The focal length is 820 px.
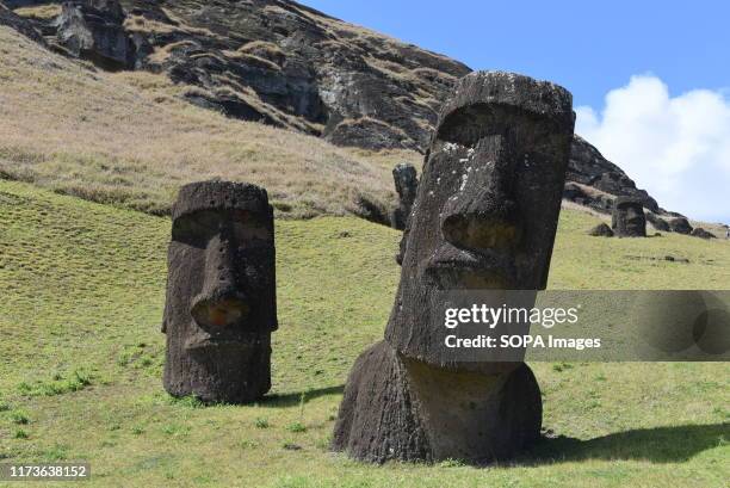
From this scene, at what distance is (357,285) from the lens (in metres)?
24.0

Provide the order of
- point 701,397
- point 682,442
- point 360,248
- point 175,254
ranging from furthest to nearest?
1. point 360,248
2. point 175,254
3. point 701,397
4. point 682,442

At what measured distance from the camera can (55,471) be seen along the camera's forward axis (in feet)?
29.1

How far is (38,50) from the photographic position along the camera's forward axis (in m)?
55.1

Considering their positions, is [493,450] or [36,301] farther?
[36,301]

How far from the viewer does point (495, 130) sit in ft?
27.0

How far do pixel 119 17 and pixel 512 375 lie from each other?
66175 mm

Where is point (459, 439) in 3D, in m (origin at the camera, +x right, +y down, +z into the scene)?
(0.94, 1.94, 8.09)

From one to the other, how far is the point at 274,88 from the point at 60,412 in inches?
2452

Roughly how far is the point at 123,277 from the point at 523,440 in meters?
17.4

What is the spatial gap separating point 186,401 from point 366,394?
4958 mm

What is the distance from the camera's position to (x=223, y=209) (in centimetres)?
1322

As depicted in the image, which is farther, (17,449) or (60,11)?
(60,11)

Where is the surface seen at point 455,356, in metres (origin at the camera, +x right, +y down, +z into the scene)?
(0.87, 1.08, 7.89)

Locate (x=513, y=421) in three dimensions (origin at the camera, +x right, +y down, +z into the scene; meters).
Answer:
(1.54, 1.84, 8.46)

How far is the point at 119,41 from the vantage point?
213 feet

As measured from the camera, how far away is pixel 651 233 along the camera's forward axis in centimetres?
4684

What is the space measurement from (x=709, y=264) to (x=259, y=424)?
73.0ft

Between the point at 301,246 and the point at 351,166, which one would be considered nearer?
the point at 301,246

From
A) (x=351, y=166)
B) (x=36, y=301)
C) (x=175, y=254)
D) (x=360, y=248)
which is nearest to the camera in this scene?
(x=175, y=254)

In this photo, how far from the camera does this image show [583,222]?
150 feet

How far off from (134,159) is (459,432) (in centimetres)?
3093

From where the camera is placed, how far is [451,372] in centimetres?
804
